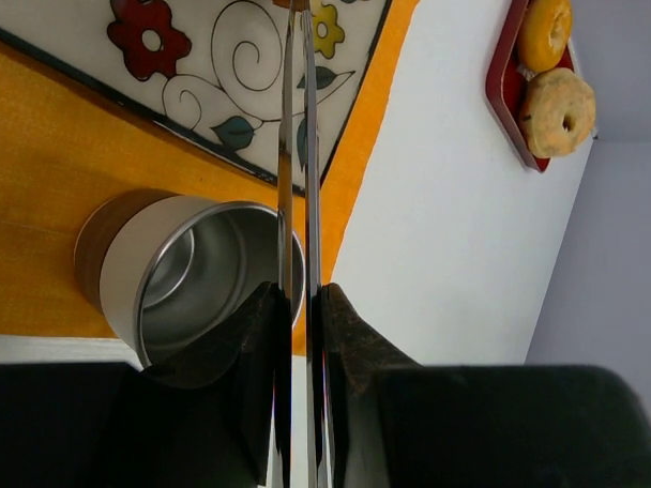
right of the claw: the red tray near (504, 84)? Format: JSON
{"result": true}
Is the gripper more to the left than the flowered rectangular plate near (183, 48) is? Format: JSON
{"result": false}
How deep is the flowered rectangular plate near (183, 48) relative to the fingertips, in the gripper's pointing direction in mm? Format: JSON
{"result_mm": 112}
